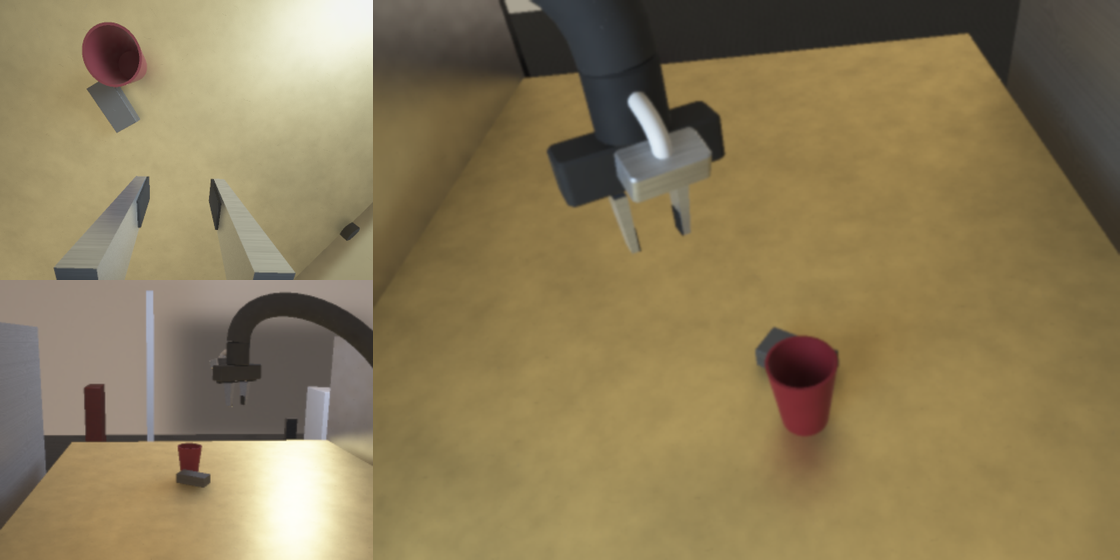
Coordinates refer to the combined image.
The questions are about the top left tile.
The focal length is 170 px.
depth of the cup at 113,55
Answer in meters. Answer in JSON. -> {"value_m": 0.248}
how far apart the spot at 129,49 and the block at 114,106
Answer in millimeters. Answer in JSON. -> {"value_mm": 91}
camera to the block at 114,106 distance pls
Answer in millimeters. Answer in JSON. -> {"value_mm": 267}
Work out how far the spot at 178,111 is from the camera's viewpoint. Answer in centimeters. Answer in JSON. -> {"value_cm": 29.8}
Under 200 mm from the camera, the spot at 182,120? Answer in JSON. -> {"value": false}
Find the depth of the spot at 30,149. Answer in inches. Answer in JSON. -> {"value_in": 12.3}
